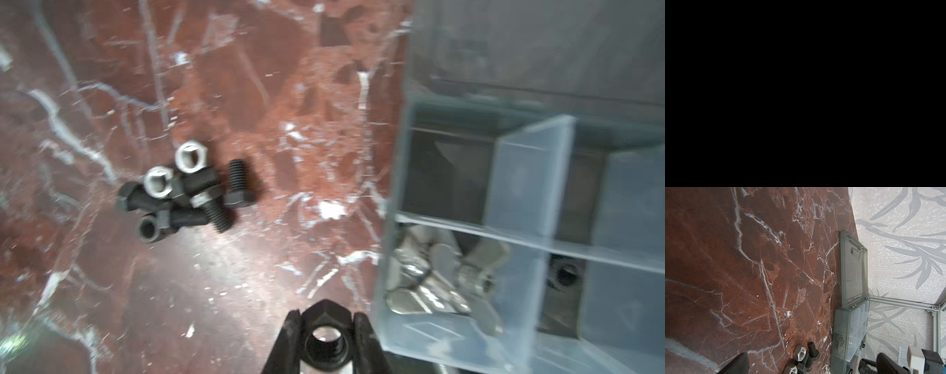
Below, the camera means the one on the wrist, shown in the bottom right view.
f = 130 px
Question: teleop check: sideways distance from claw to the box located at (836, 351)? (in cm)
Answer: right 7.1cm

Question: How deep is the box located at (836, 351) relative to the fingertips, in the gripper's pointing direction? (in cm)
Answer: about 18.8cm

